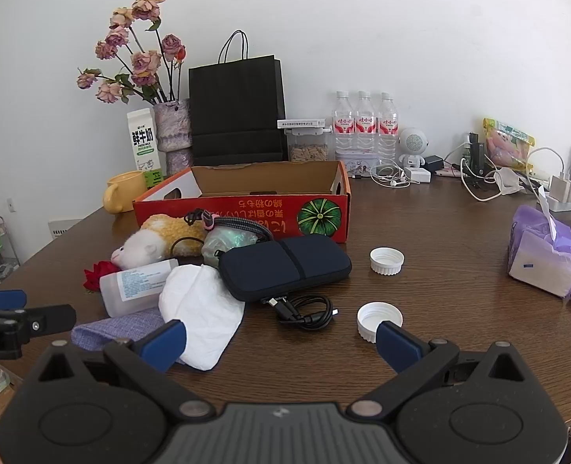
I want to know how far the spot at pixel column 284, row 315 is from the camera. Use centimeters. Don't use digits. Answer: Twenty-six centimetres
I want to know how far the spot at pixel column 217, row 263 is from the camera. Use centimeters. Don't use digits. Answer: Thirty-two centimetres
I want to know how far the spot at pixel column 396, row 239 is from the camera. Use centimeters. Don't use digits. Answer: Forty-one centimetres
I want to know how far the spot at pixel column 167, row 295 is from the camera. Use centimeters. Don't use digits. Answer: Twenty-four centimetres
I want to know how far the spot at pixel column 360, row 333 is from the camera. Use centimeters. Don't use digits. Answer: Twenty-four centimetres
I want to know how far the spot at pixel column 244, row 244 is from the camera. Use centimeters. Don't use digits. Answer: Thirty-four centimetres
The spot at pixel column 180, row 216 and the spot at pixel column 284, row 315: distance, in centimeters? Don't use digits. Answer: Twenty-four centimetres
